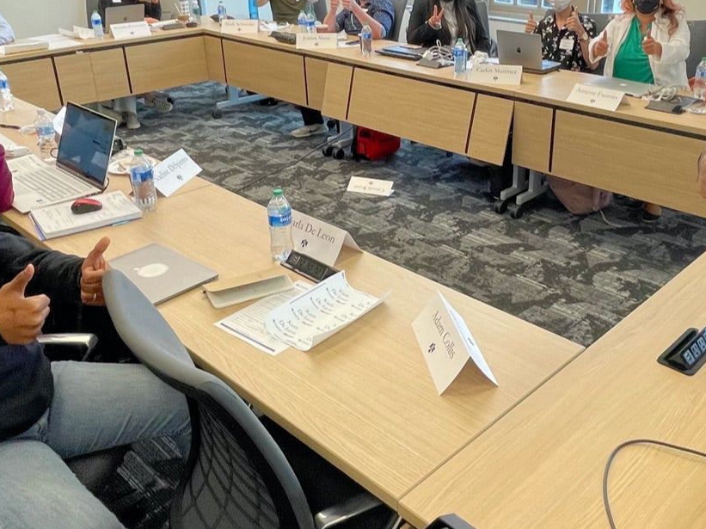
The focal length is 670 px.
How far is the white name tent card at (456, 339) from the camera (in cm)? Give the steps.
Edges: (440, 293), (490, 382)
Actual size: about 22.8 cm
Apparent size = sqrt((490 - 440)^2 + (382 - 293)^2) = 102 px
Distance from the camera = focal length * actual size / apparent size = 670 * 22.8 / 102 = 149.8 cm
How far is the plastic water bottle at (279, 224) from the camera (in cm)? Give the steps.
Edges: (277, 187), (284, 260)
Actual size: about 22.1 cm
Apparent size = sqrt((284 - 277)^2 + (260 - 187)^2) = 73 px
Distance from the camera = focal length * actual size / apparent size = 670 * 22.1 / 73 = 202.8 cm
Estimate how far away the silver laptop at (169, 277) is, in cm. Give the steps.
Edges: (109, 262), (216, 278)
Actual size: about 30.8 cm
Apparent size = sqrt((216 - 109)^2 + (278 - 262)^2) = 108 px
Distance from the camera = focal length * actual size / apparent size = 670 * 30.8 / 108 = 191.1 cm
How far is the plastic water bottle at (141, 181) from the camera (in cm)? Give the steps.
Edges: (138, 150), (147, 213)
Actual size: about 22.1 cm
Apparent size = sqrt((147 - 138)^2 + (213 - 150)^2) = 64 px
Distance from the camera = focal length * actual size / apparent size = 670 * 22.1 / 64 = 231.4 cm
